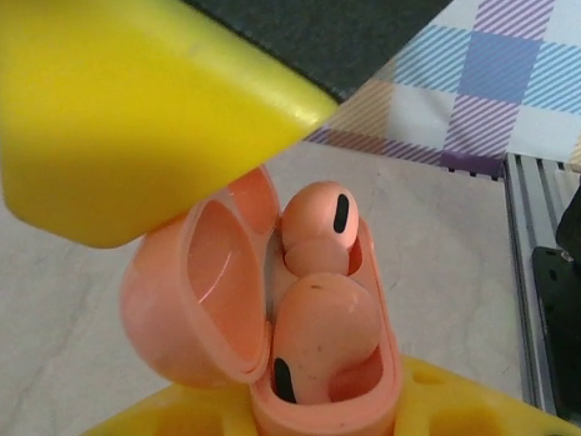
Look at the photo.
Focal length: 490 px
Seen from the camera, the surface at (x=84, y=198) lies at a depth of 5.9 centimeters.
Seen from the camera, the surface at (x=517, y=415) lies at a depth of 6.4 centimeters.
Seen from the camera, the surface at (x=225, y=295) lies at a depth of 6.9 centimeters.
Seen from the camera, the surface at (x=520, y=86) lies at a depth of 63.2 centimeters.
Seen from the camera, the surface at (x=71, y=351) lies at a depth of 40.6 centimeters.
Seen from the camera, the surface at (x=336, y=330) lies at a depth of 6.5 centimeters.
